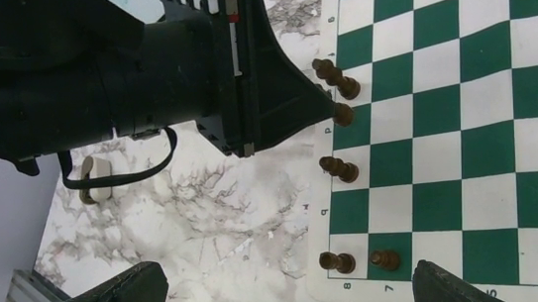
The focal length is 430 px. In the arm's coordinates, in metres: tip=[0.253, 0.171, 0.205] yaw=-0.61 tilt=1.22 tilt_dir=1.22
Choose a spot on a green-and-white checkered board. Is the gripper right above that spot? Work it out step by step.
Green-and-white checkered board: at (529, 155)
Going straight down, the gripper lands at: (458, 300)
Error right in the picture ≈ 0.058 m
Error up in the picture ≈ 0.090 m
Picture right, in the arm's axes = (cos(yaw), sin(yaw)) = (cos(-0.61), sin(-0.61)) = (0.820, -0.573)
Picture up, in the arm's axes = (-sin(yaw), cos(yaw)) = (0.573, 0.820)
Move = error right · picture right + error up · picture up = 0.058 · (0.820, -0.573) + 0.090 · (0.573, 0.820) = (0.099, 0.041) m
Goal = tip + move = (0.253, 0.171) + (0.099, 0.041) = (0.352, 0.212) m
Length of the move = √(0.099² + 0.041²) = 0.107 m
Lined up (within 0.02 m)? 0.107 ≥ 0.02, so no
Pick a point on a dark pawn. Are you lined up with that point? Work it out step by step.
Dark pawn: at (333, 261)
Going straight down, the gripper lands at: (458, 300)
Error right in the picture ≈ -0.083 m
Error up in the picture ≈ 0.031 m
Picture right, in the arm's axes = (cos(yaw), sin(yaw)) = (cos(-0.61), sin(-0.61)) = (0.820, -0.573)
Picture up, in the arm's axes = (-sin(yaw), cos(yaw)) = (0.573, 0.820)
Move = error right · picture right + error up · picture up = -0.083 · (0.820, -0.573) + 0.031 · (0.573, 0.820) = (-0.050, 0.073) m
Goal = tip + move = (0.253, 0.171) + (-0.050, 0.073) = (0.203, 0.244) m
Length of the move = √((-0.050)² + 0.073²) = 0.088 m
Lined up (within 0.02 m)? 0.088 ≥ 0.02, so no
